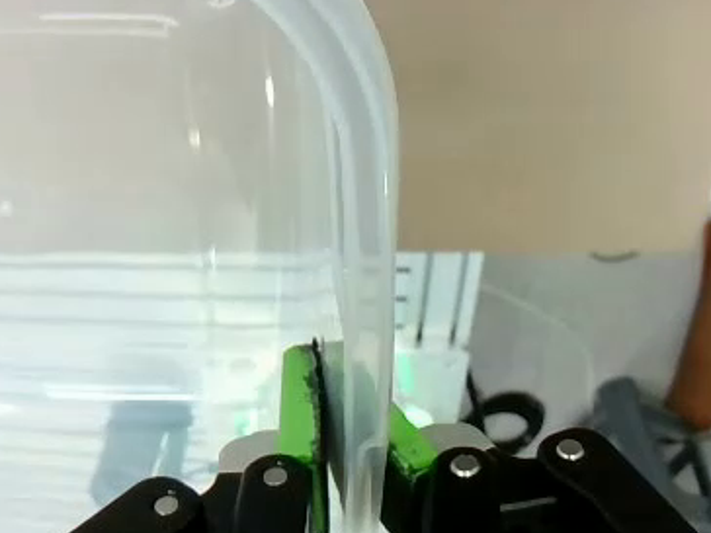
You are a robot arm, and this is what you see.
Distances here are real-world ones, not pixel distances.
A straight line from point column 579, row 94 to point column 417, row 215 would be 10.8 centimetres long.
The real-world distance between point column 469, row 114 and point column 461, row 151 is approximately 2.1 centimetres.
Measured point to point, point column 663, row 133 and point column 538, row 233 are 9.1 centimetres apart.
